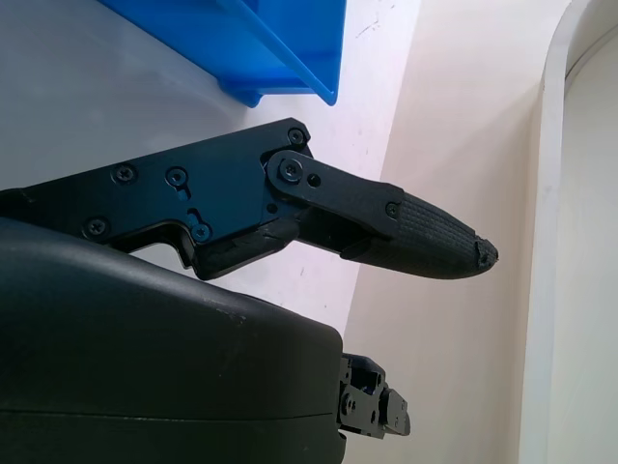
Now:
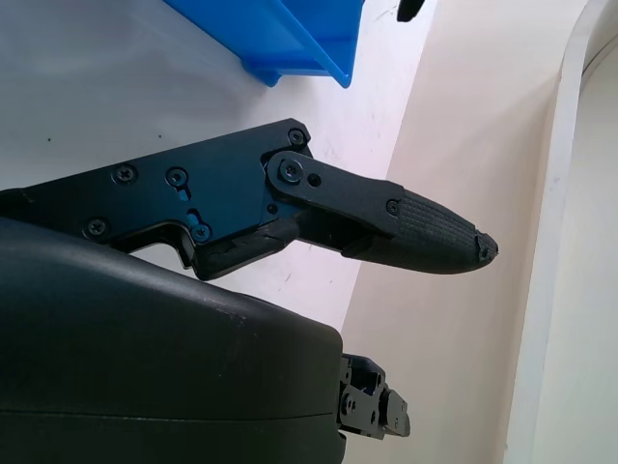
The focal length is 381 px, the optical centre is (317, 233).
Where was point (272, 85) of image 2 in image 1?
[253, 106]
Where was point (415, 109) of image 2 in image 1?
[401, 123]
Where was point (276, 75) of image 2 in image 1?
[257, 96]
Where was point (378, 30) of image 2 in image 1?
[359, 46]
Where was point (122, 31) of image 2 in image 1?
[85, 55]
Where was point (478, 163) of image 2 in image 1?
[467, 175]
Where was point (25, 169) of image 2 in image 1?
out of view
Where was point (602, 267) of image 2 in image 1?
[598, 274]
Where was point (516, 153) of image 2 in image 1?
[504, 162]
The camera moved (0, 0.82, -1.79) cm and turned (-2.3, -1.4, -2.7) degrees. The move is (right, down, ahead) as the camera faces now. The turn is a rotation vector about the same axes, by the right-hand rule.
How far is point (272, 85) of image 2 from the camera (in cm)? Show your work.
In image 1: (253, 106)
Lens distortion: small
Corrected for the turn = (253, 106) rotated by (2.3, 1.4, 2.7) degrees = (268, 87)
Parallax in x = 268 - 272 = -4 px, too small to triangulate
Depth ≈ 30.6 cm
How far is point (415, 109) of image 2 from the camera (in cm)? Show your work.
In image 1: (401, 123)
Lens distortion: small
Corrected for the turn = (401, 123) rotated by (2.3, 1.4, 2.7) degrees = (417, 110)
Parallax in x = 417 - 415 = 2 px, too small to triangulate
Depth ≈ 77.9 cm
